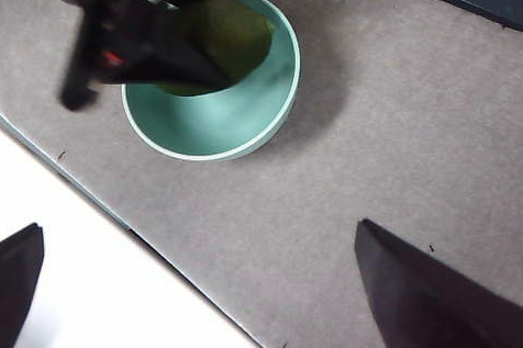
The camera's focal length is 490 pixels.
- Robot, how far up or down in your own frame do you need to shift to line up with the dull green avocado?
- Up 0.7 inches.
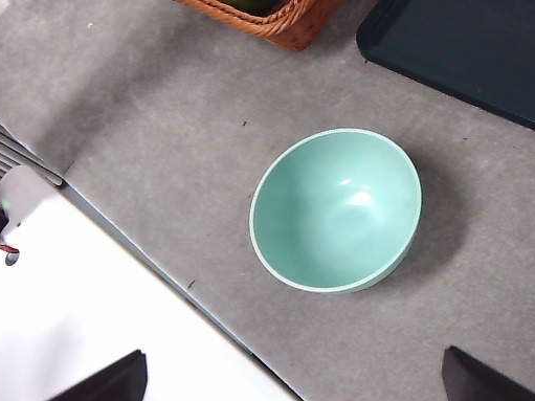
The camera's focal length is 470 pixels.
- Robot, how far up or down in your own frame do you need to shift to line up with the basket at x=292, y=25?
1) down 4.0 inches
2) up 4.0 inches
- 2)
